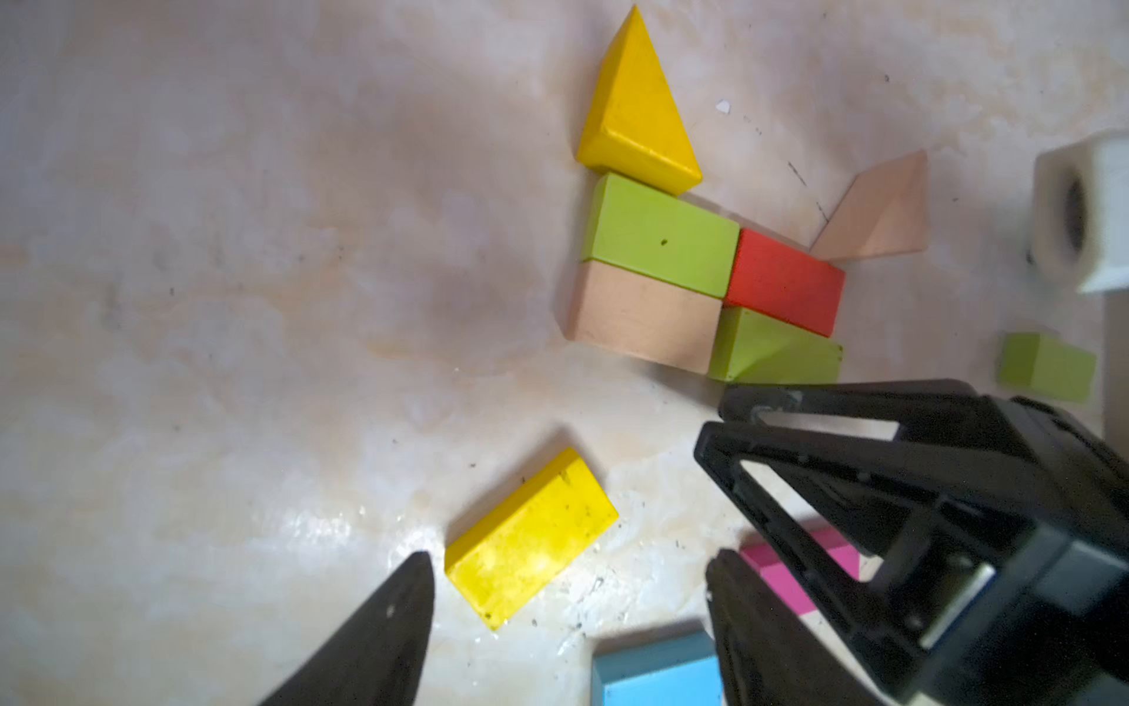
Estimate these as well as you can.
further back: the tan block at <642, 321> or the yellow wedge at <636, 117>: tan block
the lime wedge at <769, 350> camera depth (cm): 17.1
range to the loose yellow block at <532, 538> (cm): 14.5
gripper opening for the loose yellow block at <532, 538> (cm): 3.3
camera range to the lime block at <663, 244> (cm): 15.3
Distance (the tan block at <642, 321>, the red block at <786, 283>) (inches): 2.7
